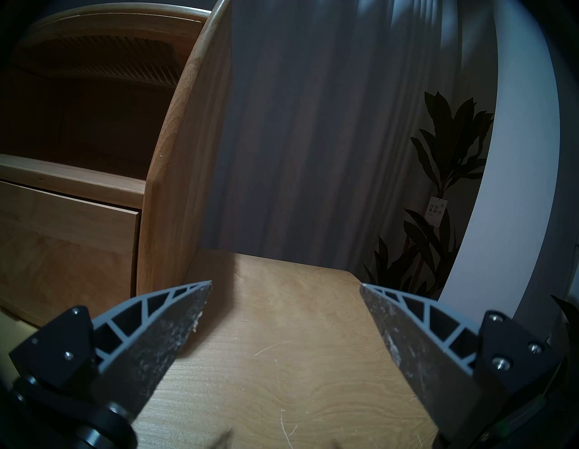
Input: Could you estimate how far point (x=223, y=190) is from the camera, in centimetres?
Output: 102.4 cm
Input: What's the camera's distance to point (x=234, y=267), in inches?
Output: 18.5 in
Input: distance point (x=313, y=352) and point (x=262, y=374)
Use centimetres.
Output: 8.3 cm
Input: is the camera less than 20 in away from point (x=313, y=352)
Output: Yes
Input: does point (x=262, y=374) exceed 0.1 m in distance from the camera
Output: Yes
